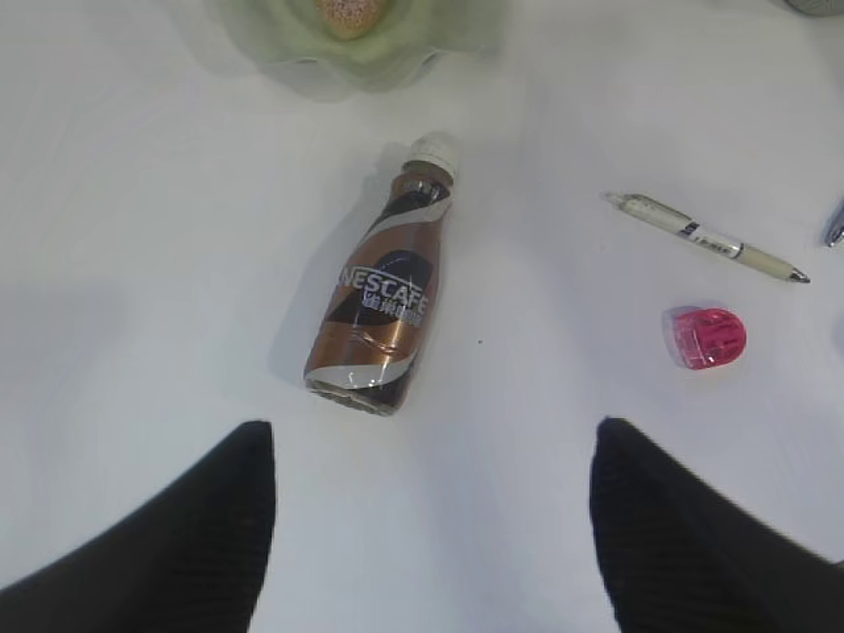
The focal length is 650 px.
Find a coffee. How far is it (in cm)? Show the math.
Pixel: (387, 290)
Opposite edges: (349, 256), (438, 289)
Apparent size = √((438 − 349)² + (289 − 256)²) = 95 px
Physical size ≈ 5.4 cm
Depth = focal length × physical size / apparent size = 650 × 5.4 / 95 = 36.9 cm
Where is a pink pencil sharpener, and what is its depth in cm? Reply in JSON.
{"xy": [708, 336], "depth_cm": 41.8}
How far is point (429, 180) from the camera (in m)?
0.384
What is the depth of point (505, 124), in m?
0.445
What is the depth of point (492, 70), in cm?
45.1
